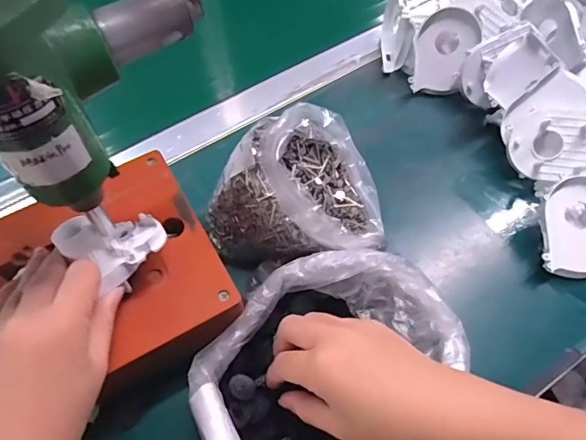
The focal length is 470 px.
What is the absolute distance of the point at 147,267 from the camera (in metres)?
0.33

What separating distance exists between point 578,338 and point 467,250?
10.8cm

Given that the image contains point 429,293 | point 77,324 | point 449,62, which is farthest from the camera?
point 449,62

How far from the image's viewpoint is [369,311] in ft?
1.19

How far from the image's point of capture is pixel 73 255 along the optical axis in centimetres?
30.4

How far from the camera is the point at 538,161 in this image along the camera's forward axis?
0.42m

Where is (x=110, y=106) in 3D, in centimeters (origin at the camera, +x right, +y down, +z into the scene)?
(-45.0, -28.1, 116.9)

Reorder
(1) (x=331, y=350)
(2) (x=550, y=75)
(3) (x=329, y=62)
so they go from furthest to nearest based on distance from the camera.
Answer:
(3) (x=329, y=62), (2) (x=550, y=75), (1) (x=331, y=350)

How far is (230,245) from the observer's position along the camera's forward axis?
15.47 inches

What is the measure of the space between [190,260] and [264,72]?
901mm

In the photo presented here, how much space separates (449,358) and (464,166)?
0.21m

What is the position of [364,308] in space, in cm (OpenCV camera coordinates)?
(5.5, 6.8, 36.3)

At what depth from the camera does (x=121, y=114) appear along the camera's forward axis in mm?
1185

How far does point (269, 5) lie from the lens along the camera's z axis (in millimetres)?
1109

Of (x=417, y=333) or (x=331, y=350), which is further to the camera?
(x=417, y=333)

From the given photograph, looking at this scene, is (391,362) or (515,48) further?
(515,48)

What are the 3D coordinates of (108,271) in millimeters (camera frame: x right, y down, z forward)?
(-117, 33, 299)

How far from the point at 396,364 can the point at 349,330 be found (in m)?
0.03

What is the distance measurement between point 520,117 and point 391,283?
8.20 inches

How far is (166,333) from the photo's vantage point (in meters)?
0.31

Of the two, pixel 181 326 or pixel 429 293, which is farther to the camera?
pixel 429 293

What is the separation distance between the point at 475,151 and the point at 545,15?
0.14 m

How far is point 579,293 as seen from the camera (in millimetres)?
392
